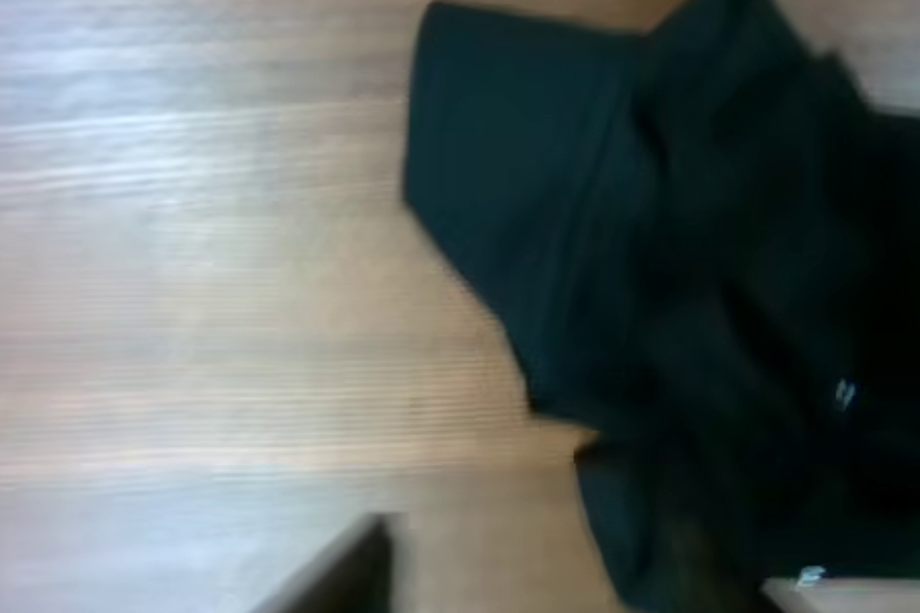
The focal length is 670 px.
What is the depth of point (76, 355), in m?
0.233
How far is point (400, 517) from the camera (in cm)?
26.7
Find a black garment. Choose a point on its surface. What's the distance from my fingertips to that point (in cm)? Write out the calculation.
Where the fingertips would meet: at (534, 544), depth ≈ 9.5 cm
Black garment: at (849, 306), depth ≈ 22.6 cm
Ahead = object depth − fingertip depth = 22.6 − 9.5 = 13.1 cm
Right of the fingertips ≈ 10.6 cm
Down from the fingertips ≈ -3.5 cm
Total distance = √(ahead² + right² + down²) = √(13.1² + 10.6² + (-3.5)²) = 17.2 cm
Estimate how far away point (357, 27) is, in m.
0.217
